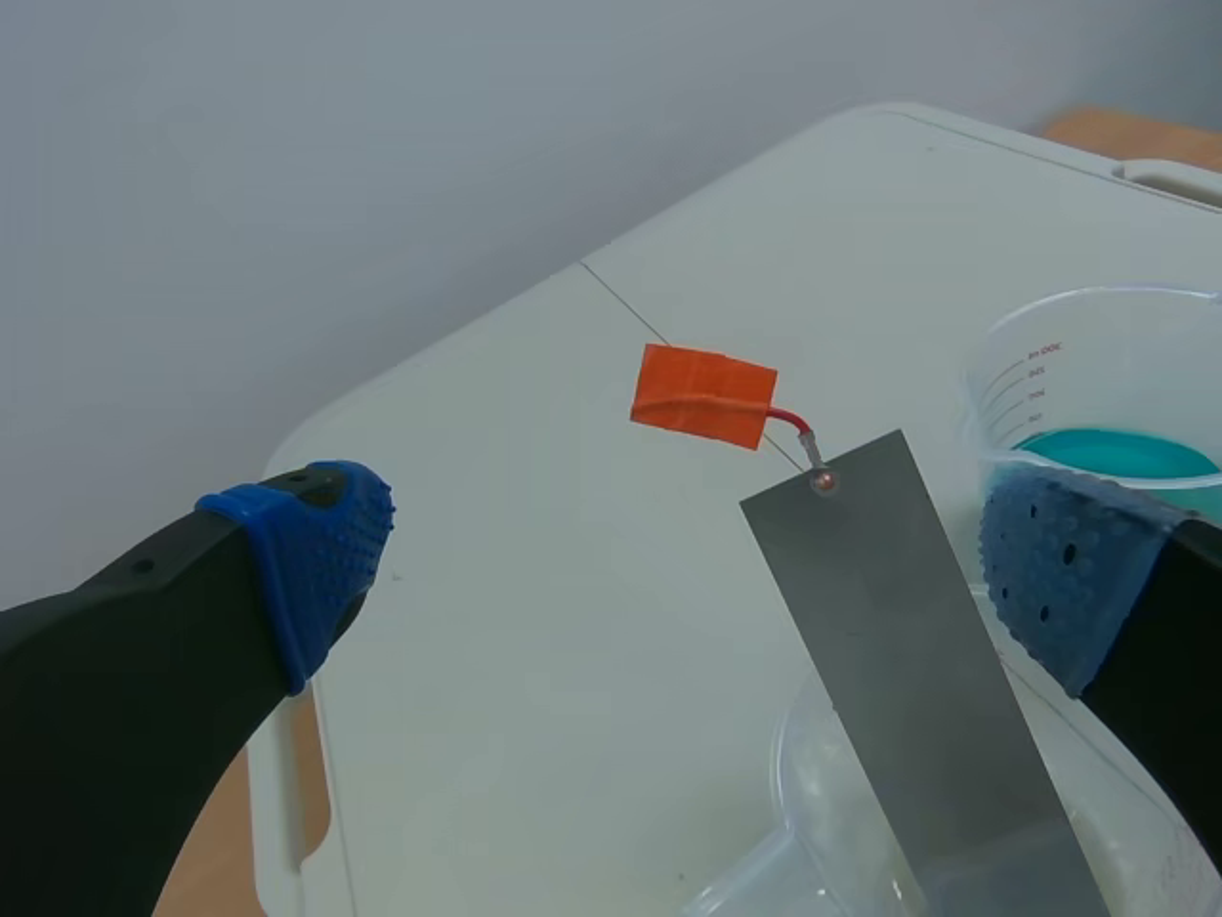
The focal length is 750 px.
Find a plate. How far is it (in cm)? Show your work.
Location: (917, 650)
Edge pixels: (851, 740), (1002, 673)
Size in the image = √((1002 − 851)² + (740 − 673)²) = 165 px
Physical size ≈ 4.4 cm
Depth = focal length × physical size ÷ size in the image = 750 × 4.4 ÷ 165 = 20.0 cm
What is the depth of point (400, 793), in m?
0.310
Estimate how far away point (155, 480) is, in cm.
65.7
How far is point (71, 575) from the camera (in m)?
0.669
